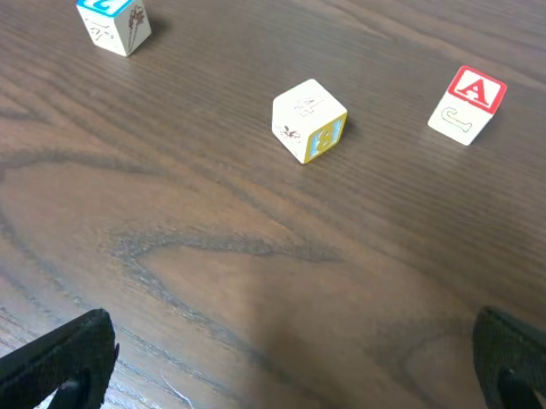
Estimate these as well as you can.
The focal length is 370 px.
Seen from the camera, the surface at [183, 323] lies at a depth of 7in.
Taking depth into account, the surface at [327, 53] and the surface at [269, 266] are 7in apart.
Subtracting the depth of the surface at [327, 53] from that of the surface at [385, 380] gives -4in.
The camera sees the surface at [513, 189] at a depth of 9in.
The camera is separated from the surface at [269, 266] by 8in.
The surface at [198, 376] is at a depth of 7in.
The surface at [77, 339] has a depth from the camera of 3in.
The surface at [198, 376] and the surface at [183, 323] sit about 1in from each other.
